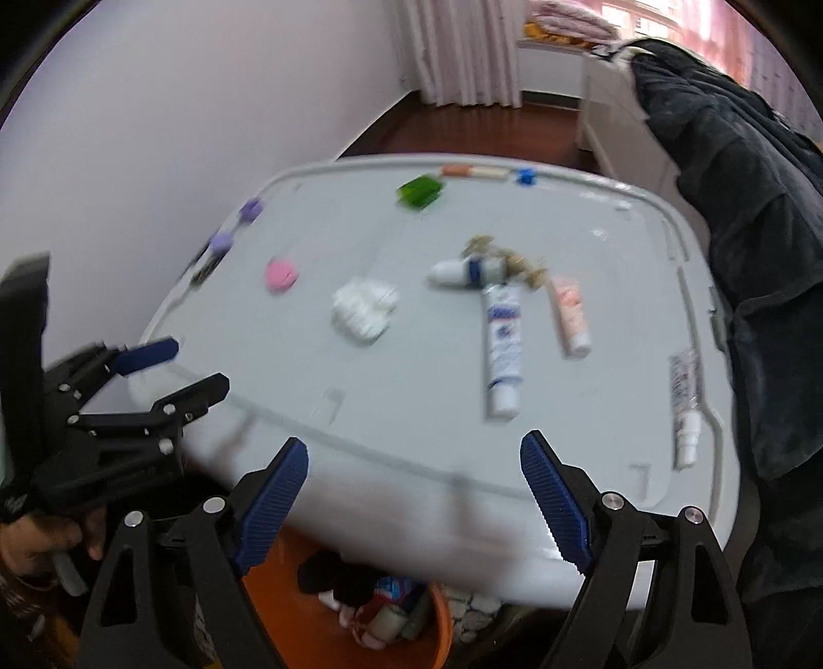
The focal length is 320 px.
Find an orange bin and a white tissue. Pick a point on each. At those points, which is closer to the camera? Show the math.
Orange bin: at (275, 586), depth ≈ 30.8 cm
White tissue: at (364, 303), depth ≈ 26.0 cm
Depths: 26.0 < 30.8
Closer to the camera: white tissue
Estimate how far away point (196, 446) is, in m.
0.229
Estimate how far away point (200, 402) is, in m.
0.144
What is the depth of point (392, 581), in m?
0.365
